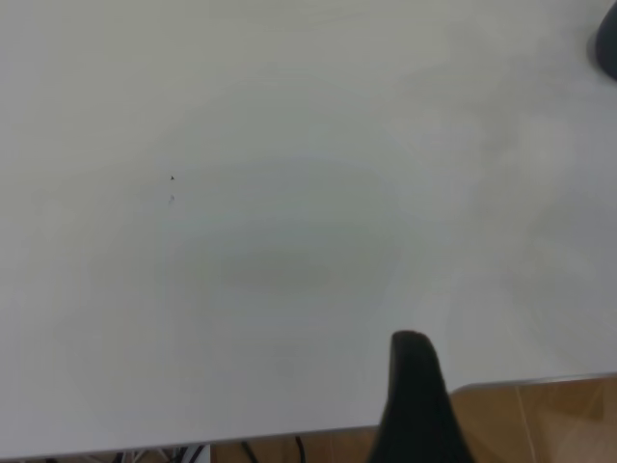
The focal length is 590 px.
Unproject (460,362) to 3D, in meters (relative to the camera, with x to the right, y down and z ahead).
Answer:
(0.116, 0.099, 0.473)

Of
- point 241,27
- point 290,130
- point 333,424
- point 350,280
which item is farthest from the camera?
point 241,27

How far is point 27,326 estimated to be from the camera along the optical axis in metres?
0.48

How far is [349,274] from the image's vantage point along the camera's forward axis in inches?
19.82

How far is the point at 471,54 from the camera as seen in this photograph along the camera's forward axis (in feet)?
1.99

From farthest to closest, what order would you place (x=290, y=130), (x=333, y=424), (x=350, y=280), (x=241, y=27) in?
(x=241, y=27), (x=290, y=130), (x=350, y=280), (x=333, y=424)

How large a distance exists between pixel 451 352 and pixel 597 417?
3.785 feet

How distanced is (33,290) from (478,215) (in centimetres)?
38.6

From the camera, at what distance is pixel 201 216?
1.723 ft

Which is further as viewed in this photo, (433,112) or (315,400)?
(433,112)

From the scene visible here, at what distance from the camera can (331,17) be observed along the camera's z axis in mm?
627

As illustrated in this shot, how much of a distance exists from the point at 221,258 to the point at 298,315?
0.278ft

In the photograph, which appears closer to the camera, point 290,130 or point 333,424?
point 333,424

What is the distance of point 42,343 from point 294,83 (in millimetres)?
330

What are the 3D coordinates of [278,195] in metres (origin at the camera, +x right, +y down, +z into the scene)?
(-0.034, -0.039, 0.536)

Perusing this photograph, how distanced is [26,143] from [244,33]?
0.24 metres

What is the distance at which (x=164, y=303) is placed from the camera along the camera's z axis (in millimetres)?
491

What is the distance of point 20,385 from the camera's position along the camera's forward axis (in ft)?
1.52

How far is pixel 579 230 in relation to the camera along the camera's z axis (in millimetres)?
523

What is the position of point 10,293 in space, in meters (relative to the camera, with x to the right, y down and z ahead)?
(-0.252, 0.046, 0.493)

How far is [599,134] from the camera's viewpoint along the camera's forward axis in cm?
56.7

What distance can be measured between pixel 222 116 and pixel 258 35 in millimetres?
107

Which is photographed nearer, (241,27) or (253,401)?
(253,401)
